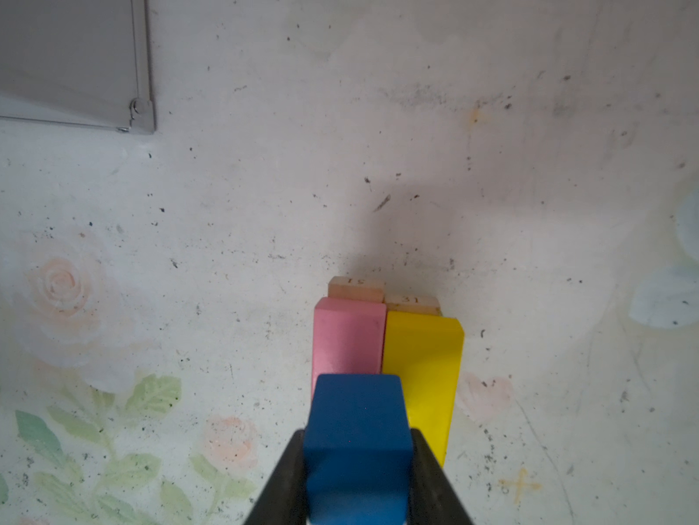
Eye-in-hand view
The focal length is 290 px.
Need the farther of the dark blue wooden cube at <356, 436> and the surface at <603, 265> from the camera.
the surface at <603, 265>
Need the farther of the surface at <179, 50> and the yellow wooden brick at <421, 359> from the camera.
the surface at <179, 50>
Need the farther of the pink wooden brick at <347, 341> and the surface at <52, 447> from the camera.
the surface at <52, 447>
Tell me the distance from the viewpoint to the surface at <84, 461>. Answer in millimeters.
about 232 mm
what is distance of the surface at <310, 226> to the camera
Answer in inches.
about 6.7 in
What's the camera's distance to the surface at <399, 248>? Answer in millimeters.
about 165 mm
